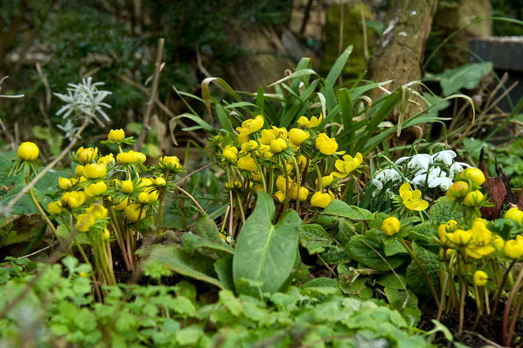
whats closer to the camera point (472, 182) or the clump of yellow flowers located at (283, 165)
point (472, 182)
Can you tell how far the bare twig located at (151, 96) is from the camera? Use inches. Just the number.
40.6
What's the z-distance of the green stem located at (44, 215) from the camera? Use inches. Just the number.
28.6
checking depth order, point (408, 60) or point (99, 241) nearer the camera?
point (99, 241)
Can you estimate how far the bare twig located at (151, 96) is from the green stem located at (44, 215)? Use inches. Just the number.
14.3
Estimate depth: the green leaf located at (266, 248). Use inches. Just the number.
27.2
What is the depth value of point (259, 238)? Use inches. Just the number.
27.5
Taking depth into account, what's the distance between the green leaf located at (266, 248) and the clump of yellow flowers located at (283, 165)? Use inches. Just the number.
4.5
